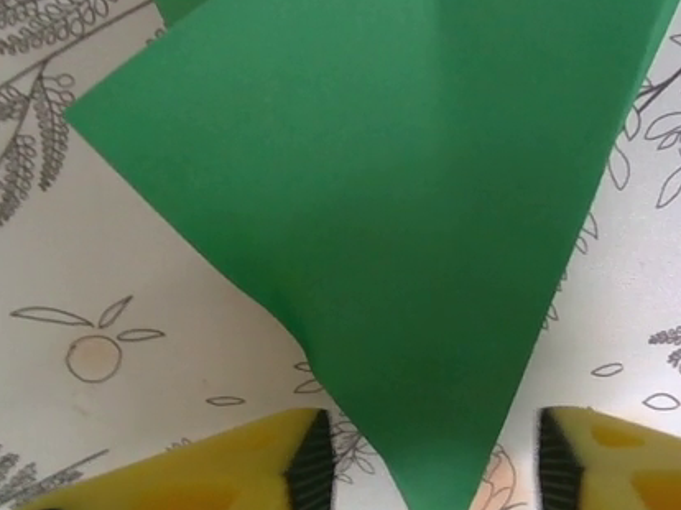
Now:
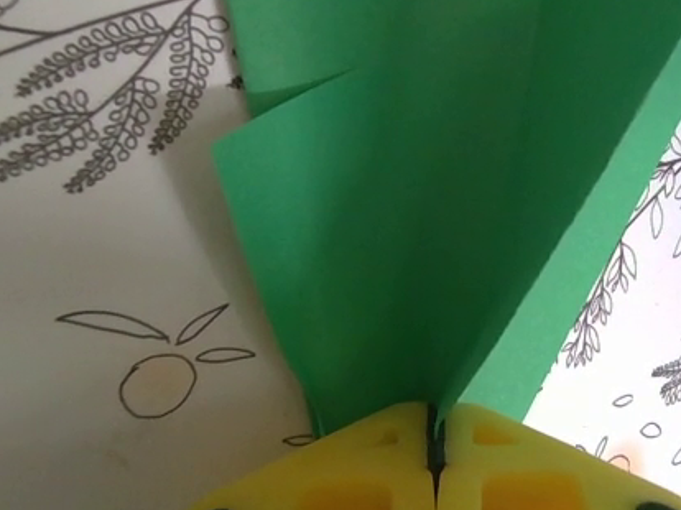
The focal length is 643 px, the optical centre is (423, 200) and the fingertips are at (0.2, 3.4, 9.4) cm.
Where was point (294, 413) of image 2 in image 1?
[216, 377]
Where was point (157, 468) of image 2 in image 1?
[109, 418]
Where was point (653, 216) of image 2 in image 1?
[613, 165]
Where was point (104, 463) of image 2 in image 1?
[71, 412]
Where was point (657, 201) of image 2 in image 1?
[615, 147]
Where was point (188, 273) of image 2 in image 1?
[96, 272]
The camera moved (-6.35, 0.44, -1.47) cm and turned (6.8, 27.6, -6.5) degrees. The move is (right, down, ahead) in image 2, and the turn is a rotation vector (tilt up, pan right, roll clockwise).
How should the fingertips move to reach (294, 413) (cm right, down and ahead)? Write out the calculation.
Same point in image 1: (216, 377)
Lens distortion: small
With the camera's turn undone = (216, 377) rotated by (-6.8, -27.6, 6.5) degrees = (-293, 491)
Shift in x = -293 - 294 = -587 px
Pixels from centre = -293 - 423 = -716 px
Depth = (focal length * move right - pixels from centre * move ahead) / shift = (643 * (-6.35) - (-716) * (-1.47)) / (-587) = (-4083.05 - 1052.52) / (-587) = -5135.57 / (-587) = 8.7 cm
Right of the camera = (x - centre x) * depth / focal length = (294 - 423) * 8.7 / 643 = -1.7 cm
Down from the camera = (y - centre y) * depth / focal length = (413 - 200) * 8.7 / 643 = 2.9 cm
Offset = (right, down, depth) - fingertips = (-1.7, 2.9, 8.7) - (0.2, 3.4, 9.4) = (-1.9, -0.5, -0.7) cm
Is that point where the fingertips would close? yes
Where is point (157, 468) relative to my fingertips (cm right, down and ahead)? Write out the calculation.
Same point in image 1: (109, 418)
Lens distortion: small
With the camera's turn undone = (109, 418) rotated by (-6.8, -27.6, 6.5) degrees = (-552, 574)
Shift in x = -552 - 157 = -709 px
Pixels from centre = -552 - 423 = -975 px
Depth = (focal length * move right - pixels from centre * move ahead) / shift = (643 * (-6.35) - (-975) * (-1.47)) / (-709) = (-4083.05 - 1433.25) / (-709) = -5516.3 / (-709) = 7.8 cm
Right of the camera = (x - centre x) * depth / focal length = (157 - 423) * 7.8 / 643 = -3.2 cm
Down from the camera = (y - centre y) * depth / focal length = (468 - 200) * 7.8 / 643 = 3.3 cm
Offset = (right, down, depth) - fingertips = (-3.2, 3.3, 7.8) - (0.2, 3.4, 9.4) = (-3.4, -0.1, -1.6) cm
Is that point where the fingertips would close? maybe
